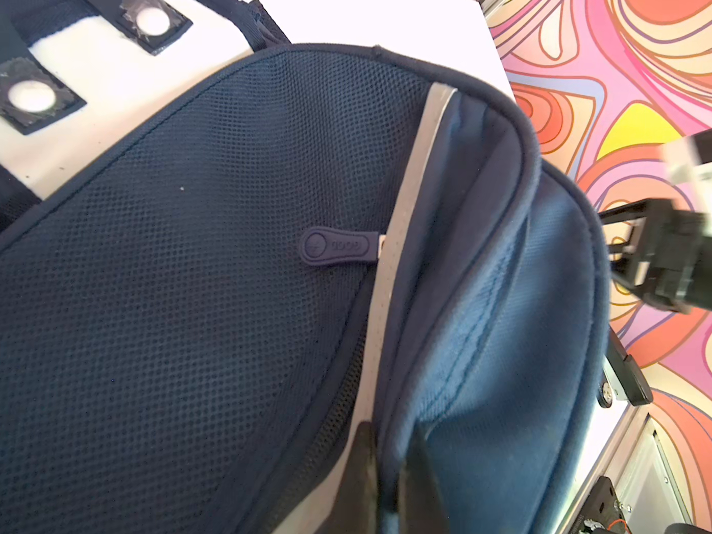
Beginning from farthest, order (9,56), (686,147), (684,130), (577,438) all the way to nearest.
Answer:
(684,130), (686,147), (9,56), (577,438)

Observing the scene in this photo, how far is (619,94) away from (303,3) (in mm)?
504

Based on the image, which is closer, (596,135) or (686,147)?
(686,147)

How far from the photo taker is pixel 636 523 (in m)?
0.502

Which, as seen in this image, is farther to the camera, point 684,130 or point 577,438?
point 684,130

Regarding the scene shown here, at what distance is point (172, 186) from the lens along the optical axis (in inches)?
5.56

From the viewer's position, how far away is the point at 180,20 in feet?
0.684

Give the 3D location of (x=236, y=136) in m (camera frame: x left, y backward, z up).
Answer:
(0.053, -0.152, 0.054)

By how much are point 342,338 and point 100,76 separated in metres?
0.175

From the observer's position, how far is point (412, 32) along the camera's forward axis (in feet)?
1.538

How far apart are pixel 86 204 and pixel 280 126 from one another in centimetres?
8.1

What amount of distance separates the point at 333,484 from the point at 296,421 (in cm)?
2.4

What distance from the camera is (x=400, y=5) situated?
0.469 meters

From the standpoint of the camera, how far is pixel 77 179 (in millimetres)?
138

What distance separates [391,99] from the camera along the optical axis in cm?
13.5

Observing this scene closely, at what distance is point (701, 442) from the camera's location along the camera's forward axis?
548 mm

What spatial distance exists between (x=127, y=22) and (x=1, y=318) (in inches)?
6.23

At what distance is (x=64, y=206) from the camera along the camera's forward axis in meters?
0.132

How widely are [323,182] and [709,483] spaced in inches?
31.98

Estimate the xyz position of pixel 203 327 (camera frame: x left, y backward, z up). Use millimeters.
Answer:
(56, -131, -21)

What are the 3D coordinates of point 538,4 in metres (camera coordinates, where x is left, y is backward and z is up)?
(-0.328, -0.580, 0.440)

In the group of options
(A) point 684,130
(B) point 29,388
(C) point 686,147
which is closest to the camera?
(B) point 29,388
